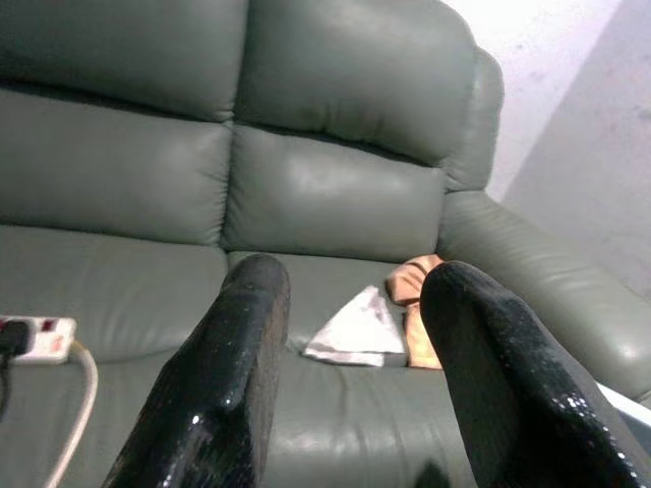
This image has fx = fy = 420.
### Estimate the distance between the camera and pixel (388, 450). I need it in metres. No need to be exact. Answer in JSON.
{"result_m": 0.53}

### depth from camera for pixel (204, 159)
I need it in metres. No need to be exact. Answer in JSON.
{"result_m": 0.84}

### Depth check: which is nearer the camera, pixel (427, 51) or pixel (261, 305)? Answer in JSON.
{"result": "pixel (261, 305)"}

### Given 0.1 meters, is pixel (244, 323) nearer the camera than that? Answer in JSON.
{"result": true}

### What depth would a depth sensor at the camera report for pixel (278, 162)? I need it in metres. No need to be exact. Answer in JSON.
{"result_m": 0.87}

### Depth reading at pixel (502, 372)? I need it in metres. No need to be exact. Answer in JSON.
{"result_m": 0.06}

### how far away is pixel (502, 372) from pixel (261, 305)
I need it in metres. No need to be exact. Answer in JSON.
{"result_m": 0.04}

